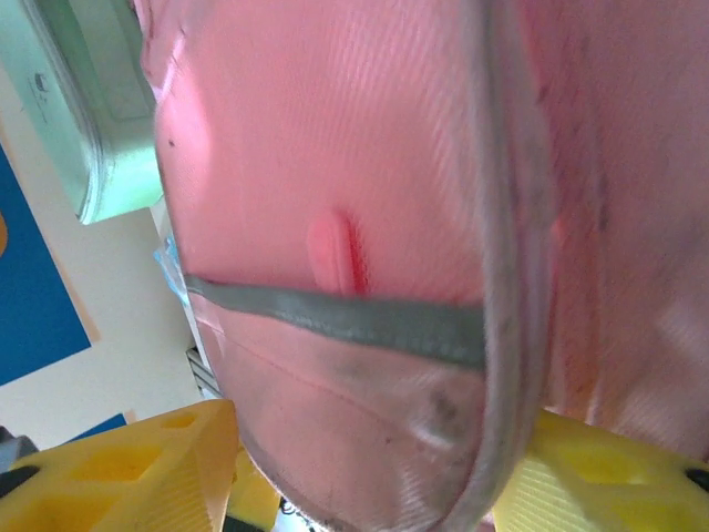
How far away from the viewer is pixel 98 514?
58mm

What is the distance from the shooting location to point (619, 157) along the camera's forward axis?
3.58 inches

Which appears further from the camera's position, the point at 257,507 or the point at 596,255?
the point at 257,507

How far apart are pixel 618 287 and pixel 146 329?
0.717m

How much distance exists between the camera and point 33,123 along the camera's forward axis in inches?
19.61

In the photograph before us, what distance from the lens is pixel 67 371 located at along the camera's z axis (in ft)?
2.049

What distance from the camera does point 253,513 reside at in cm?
19.4

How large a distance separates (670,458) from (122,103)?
0.442 meters

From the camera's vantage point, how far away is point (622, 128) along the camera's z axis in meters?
0.089

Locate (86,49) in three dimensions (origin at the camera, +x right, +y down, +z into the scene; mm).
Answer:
(-229, -187, 372)

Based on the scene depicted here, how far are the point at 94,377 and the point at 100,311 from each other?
102 mm

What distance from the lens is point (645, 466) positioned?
0.215 ft

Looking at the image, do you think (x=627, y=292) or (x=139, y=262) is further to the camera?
(x=139, y=262)

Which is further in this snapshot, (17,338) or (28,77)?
(17,338)

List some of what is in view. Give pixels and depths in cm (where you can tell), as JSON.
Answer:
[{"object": "bag", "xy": [366, 333]}, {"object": "mint green case", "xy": [83, 112], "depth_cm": 36.5}]

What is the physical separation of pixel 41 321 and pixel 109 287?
0.094 meters

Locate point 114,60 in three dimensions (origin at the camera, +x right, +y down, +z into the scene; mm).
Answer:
(-211, -182, 382)

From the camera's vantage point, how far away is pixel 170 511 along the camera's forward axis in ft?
0.212
